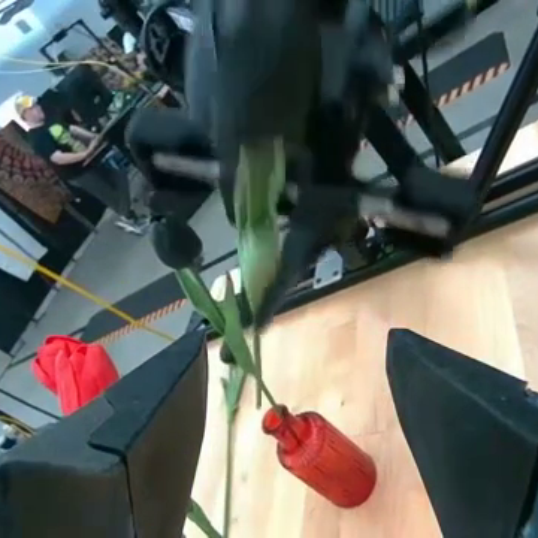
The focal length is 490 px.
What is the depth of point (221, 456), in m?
0.650
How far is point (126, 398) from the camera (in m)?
0.073
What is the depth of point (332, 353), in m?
0.634
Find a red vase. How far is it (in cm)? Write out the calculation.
Position in the image: (317, 453)
Edges: (299, 477), (337, 431)
Apparent span = √((337 − 299)² + (477 − 431)²) = 60 px
Physical span ≈ 5.4 cm
Depth = focal length × physical span / apparent span = 490 × 5.4 / 60 = 44.1 cm
